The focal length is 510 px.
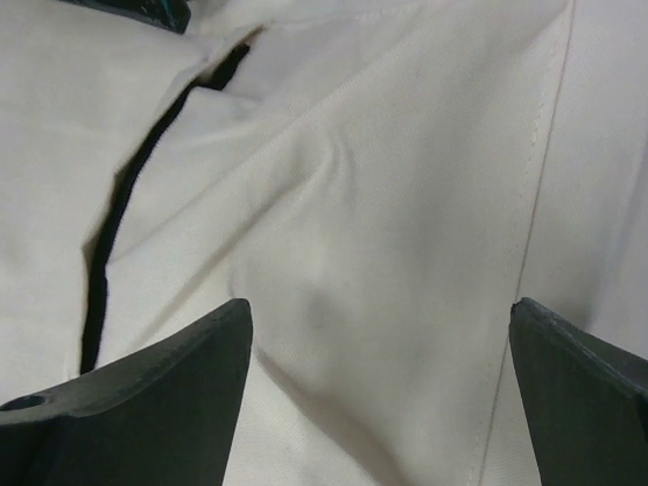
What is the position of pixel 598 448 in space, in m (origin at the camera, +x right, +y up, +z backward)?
(0.049, -0.036, -0.083)

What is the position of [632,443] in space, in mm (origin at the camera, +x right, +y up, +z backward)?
(47, -31, -71)

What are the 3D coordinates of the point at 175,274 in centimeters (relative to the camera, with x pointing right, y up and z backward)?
(-6.1, -1.3, -21.8)

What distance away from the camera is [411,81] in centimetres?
18.3

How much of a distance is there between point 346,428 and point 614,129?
0.471 feet

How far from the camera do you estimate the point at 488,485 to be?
173 millimetres

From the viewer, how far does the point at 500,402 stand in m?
0.171

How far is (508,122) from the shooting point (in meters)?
0.170

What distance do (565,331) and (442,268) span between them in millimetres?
75

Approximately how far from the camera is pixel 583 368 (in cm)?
8.9

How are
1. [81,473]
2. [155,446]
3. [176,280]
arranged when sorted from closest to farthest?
[81,473], [155,446], [176,280]

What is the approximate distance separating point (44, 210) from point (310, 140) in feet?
0.449

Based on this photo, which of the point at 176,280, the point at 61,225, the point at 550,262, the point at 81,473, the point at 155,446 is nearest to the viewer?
the point at 81,473

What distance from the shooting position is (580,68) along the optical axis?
0.162 meters

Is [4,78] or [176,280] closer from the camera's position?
[176,280]

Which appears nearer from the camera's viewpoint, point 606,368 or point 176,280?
point 606,368

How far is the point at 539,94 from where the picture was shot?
0.166 meters

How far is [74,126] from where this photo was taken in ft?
0.832

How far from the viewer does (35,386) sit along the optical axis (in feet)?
0.819

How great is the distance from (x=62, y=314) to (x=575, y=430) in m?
0.227

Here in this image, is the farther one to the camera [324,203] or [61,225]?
[61,225]

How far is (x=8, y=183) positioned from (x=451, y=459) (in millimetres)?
231
